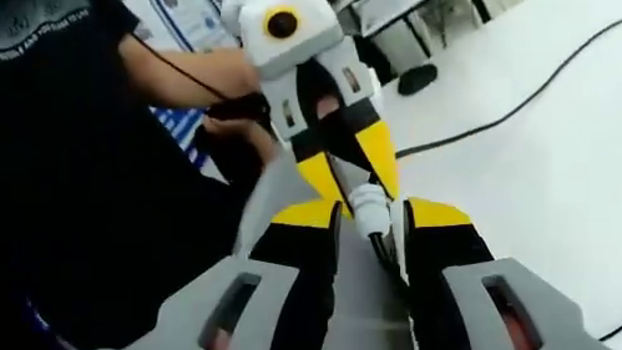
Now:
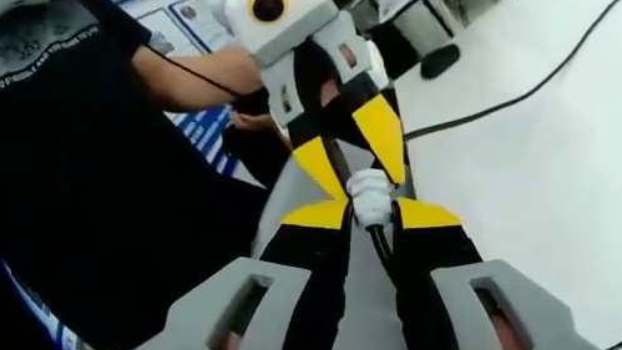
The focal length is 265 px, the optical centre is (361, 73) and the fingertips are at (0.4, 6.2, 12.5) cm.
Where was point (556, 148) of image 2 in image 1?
[523, 174]
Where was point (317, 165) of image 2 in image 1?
[320, 178]
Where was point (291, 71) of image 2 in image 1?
[293, 87]
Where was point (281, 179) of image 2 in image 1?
[261, 183]
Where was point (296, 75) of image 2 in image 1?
[298, 91]
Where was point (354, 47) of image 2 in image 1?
[357, 73]
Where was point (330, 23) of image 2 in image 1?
[335, 46]
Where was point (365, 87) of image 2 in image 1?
[367, 112]
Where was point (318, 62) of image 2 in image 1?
[319, 81]
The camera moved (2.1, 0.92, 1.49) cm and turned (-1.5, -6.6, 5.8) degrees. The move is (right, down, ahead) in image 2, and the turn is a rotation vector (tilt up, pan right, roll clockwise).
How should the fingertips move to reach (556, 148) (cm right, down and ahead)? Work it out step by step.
Same point in image 1: (523, 174)
Lens distortion: too large to triangulate
Depth by eye: about 23.3 cm
Right of the camera: about 22.2 cm
Down from the camera: about 8.6 cm
Offset = (right, down, depth) - fingertips = (22.2, 8.6, 23.3) - (0.4, 6.2, 12.5) = (21.8, 2.4, 10.8) cm
Between the fingers? no
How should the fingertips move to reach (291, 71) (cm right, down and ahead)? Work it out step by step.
Same point in image 1: (293, 87)
Lens distortion: small
Corrected for the turn = (293, 87) rotated by (1.5, 6.6, -5.8) degrees = (326, 85)
Parallax in x = 326 - 291 = 35 px
Pixels from centre = 326 - 361 = -35 px
Depth = (focal length * move right - pixels from centre * move ahead) / parallax = (265 * 2.1 - (-35) * 1.49) / 35 = (556.5 - (-52.15)) / 35 = 608.65 / 35 = 17.4 cm
Right of the camera: about -4.8 cm
Down from the camera: about -0.2 cm
Offset = (right, down, depth) - fingertips = (-4.8, -0.2, 17.4) - (0.4, 6.2, 12.5) = (-5.2, -6.4, 4.9) cm
Between the fingers? no
